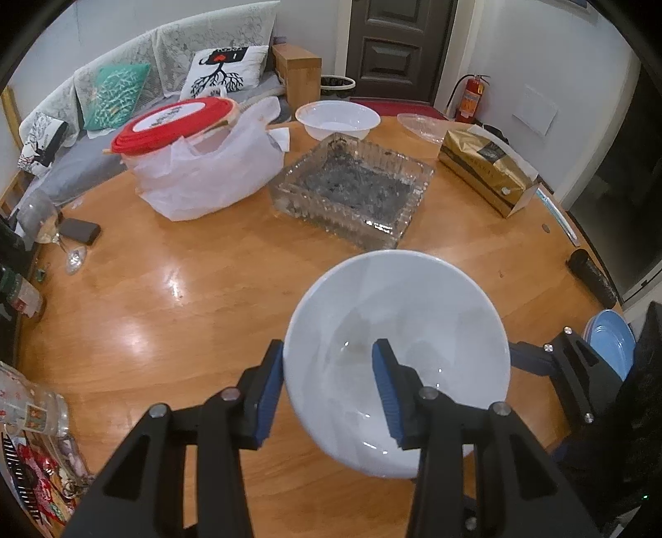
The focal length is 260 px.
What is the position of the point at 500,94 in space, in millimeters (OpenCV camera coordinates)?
(1237, -1341, 1138)

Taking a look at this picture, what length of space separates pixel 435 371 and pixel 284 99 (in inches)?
37.43

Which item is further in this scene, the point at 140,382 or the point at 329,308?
the point at 140,382

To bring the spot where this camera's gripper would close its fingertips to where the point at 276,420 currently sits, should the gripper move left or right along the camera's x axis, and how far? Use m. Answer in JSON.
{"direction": "left", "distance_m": 0.042}

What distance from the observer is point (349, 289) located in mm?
146

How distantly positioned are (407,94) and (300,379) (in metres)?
2.289

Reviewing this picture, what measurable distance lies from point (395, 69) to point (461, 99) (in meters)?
0.560

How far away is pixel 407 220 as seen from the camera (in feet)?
0.751

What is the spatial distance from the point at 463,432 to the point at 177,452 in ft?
0.301

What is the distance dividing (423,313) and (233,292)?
16.9 cm

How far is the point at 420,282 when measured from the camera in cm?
14.7

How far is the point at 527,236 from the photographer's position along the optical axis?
0.970 feet

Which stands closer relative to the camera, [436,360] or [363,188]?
[436,360]

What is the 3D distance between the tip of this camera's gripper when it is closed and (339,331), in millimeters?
25

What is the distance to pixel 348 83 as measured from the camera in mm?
1068

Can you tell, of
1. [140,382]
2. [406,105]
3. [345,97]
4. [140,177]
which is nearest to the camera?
[140,382]

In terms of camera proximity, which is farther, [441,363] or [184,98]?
[184,98]

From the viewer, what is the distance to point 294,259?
0.252m

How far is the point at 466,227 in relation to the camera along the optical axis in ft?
0.953

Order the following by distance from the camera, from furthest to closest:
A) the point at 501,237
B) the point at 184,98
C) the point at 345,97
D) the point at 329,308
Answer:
the point at 345,97 → the point at 184,98 → the point at 501,237 → the point at 329,308

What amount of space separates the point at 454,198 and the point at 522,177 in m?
0.117

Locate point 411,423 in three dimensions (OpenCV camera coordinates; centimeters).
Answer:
(2.5, 4.5, 6.7)

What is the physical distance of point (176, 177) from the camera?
8.29 inches

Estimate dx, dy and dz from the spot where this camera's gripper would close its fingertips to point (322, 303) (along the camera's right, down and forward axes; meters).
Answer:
(-0.004, -0.022, 0.006)

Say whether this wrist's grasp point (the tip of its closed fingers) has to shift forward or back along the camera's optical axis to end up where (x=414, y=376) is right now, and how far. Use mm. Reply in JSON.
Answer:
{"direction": "back", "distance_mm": 41}

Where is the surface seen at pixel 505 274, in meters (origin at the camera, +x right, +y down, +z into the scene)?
(0.215, -0.006, 0.256)

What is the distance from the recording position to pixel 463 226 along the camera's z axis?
0.955ft
